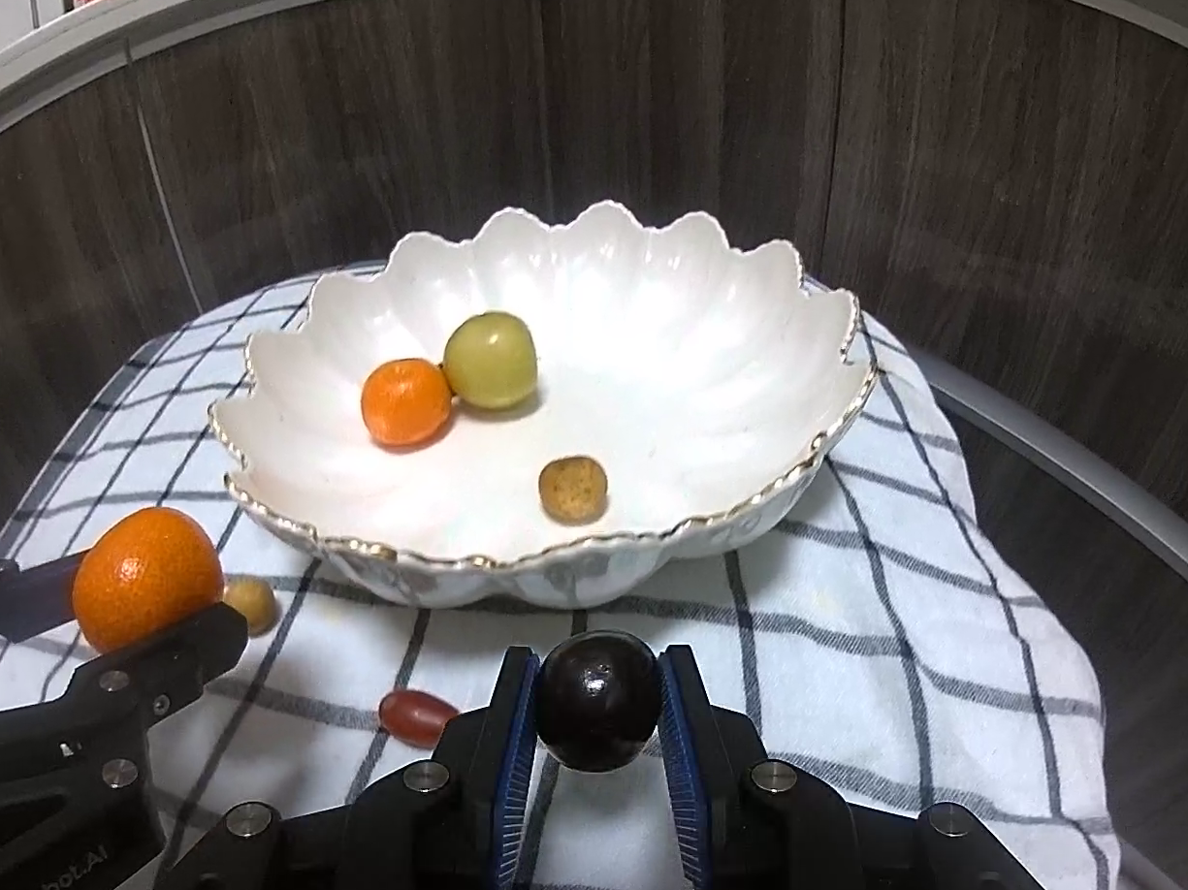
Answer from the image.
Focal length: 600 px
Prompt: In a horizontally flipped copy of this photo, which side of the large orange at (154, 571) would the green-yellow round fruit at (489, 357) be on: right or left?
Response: Left.

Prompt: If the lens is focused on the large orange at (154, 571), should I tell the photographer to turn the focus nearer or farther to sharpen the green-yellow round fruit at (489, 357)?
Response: Farther.

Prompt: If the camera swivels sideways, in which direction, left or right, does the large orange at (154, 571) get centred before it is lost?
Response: Left.

